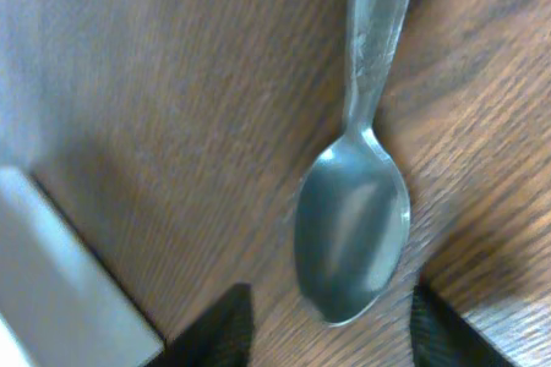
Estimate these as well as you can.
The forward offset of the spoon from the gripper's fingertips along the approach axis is 0.2 inches.
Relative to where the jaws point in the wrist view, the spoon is 1.0 inches up.
